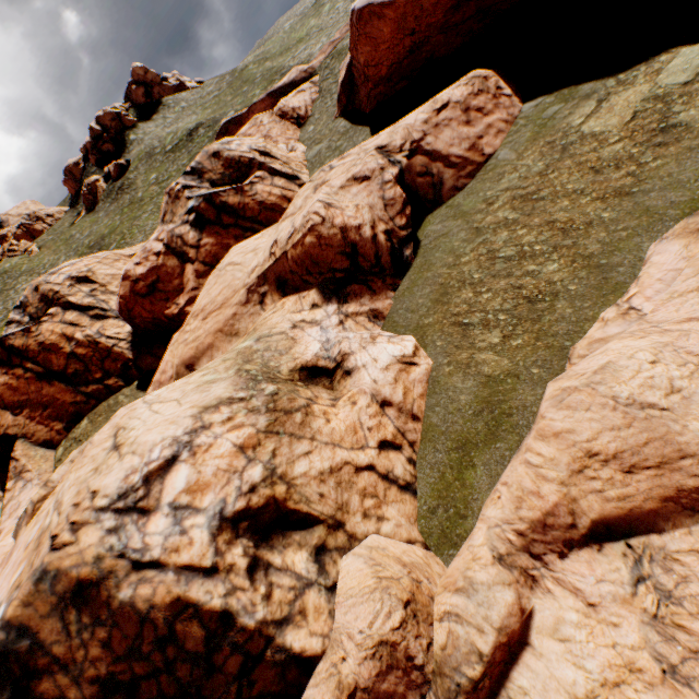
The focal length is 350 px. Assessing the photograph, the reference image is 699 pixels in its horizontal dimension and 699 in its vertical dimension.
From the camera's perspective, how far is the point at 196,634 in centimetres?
636

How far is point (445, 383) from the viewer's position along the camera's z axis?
36.8 feet

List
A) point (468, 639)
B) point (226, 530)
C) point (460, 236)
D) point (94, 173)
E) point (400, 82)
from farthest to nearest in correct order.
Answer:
point (94, 173), point (400, 82), point (460, 236), point (226, 530), point (468, 639)

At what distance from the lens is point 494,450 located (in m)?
9.55

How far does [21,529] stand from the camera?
16.5 metres

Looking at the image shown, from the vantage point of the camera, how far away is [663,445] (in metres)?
6.15

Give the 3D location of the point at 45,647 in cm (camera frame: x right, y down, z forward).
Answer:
(-566, 554, 651)

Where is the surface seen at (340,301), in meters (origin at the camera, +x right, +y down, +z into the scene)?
(-0.38, -1.94, 14.30)

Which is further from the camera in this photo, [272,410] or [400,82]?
[400,82]

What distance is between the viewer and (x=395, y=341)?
1262 cm

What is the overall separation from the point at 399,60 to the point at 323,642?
3012 cm

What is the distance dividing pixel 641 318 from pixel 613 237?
3.62 meters

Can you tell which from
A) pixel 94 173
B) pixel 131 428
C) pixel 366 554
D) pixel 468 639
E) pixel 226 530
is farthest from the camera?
pixel 94 173

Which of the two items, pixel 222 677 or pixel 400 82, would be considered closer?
pixel 222 677

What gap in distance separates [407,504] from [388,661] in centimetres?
376

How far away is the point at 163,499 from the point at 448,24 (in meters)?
29.0

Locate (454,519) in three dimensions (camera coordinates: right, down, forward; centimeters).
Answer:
(278, 448, 921)

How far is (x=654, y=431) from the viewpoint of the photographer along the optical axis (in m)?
6.23

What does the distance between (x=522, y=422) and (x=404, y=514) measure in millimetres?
4101

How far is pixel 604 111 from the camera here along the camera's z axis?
1374 centimetres

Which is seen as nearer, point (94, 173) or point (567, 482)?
point (567, 482)

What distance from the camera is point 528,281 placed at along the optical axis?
11.6 metres

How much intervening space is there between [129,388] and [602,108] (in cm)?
2881
